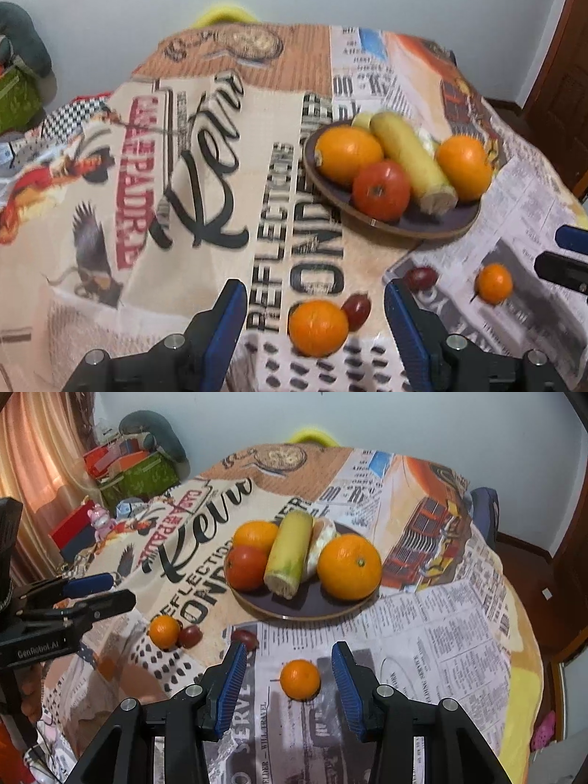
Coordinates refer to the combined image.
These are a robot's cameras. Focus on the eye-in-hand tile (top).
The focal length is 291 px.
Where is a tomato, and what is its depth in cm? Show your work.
Location: (381, 190)
Opposite edges: (365, 216), (398, 165)
Size in pixels = √((398 - 365)² + (216 - 165)²) = 61 px
Real size ≈ 4.7 cm
Depth = focal length × real size / size in pixels = 291 × 4.7 / 61 = 22.4 cm
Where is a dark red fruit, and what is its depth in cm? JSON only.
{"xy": [359, 306], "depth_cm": 19.0}
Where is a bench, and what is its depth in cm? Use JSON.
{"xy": [95, 172], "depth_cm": 22.5}
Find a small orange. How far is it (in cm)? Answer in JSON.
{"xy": [319, 328], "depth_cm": 16.5}
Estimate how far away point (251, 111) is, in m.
0.353
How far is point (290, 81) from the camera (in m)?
0.414
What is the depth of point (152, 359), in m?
0.065
